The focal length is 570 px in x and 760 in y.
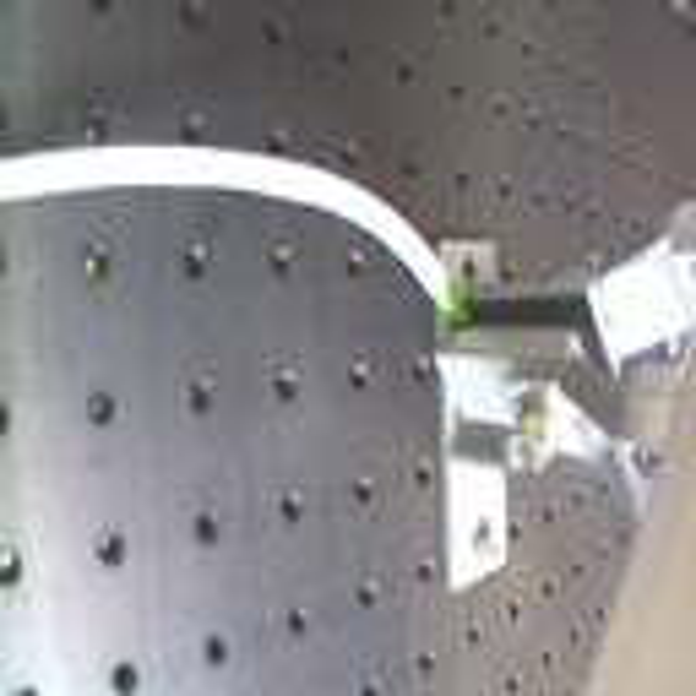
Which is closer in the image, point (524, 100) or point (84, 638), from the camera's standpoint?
point (84, 638)

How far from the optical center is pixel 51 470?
0.379 feet

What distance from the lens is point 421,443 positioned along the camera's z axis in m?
0.181

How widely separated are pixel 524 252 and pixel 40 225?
0.173 m

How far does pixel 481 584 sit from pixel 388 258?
9.7 centimetres

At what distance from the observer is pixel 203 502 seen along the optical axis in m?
0.137

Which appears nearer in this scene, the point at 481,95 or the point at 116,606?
the point at 116,606

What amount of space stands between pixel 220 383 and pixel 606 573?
0.217m

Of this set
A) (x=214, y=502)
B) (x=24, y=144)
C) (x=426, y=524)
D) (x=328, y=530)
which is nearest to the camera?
(x=24, y=144)

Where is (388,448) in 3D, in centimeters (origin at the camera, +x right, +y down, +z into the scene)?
(1.4, 2.3, 17.3)

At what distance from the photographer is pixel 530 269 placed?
219mm

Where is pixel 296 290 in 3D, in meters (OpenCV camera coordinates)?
(-0.013, -0.011, 0.154)

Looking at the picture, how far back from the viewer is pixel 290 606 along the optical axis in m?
0.152

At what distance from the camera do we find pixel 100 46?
12.2cm

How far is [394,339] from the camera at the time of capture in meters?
0.175

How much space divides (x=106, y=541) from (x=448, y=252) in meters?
0.124

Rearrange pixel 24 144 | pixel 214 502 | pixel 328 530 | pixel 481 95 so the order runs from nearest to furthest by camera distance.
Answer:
pixel 24 144 → pixel 214 502 → pixel 328 530 → pixel 481 95

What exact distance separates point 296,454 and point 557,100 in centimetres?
17.4

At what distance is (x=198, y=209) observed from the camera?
0.451 ft

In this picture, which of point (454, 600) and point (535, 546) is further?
point (535, 546)

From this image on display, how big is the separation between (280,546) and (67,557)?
2.23 inches

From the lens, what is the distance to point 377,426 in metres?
0.171

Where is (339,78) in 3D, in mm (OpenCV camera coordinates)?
(-1, -60, 165)
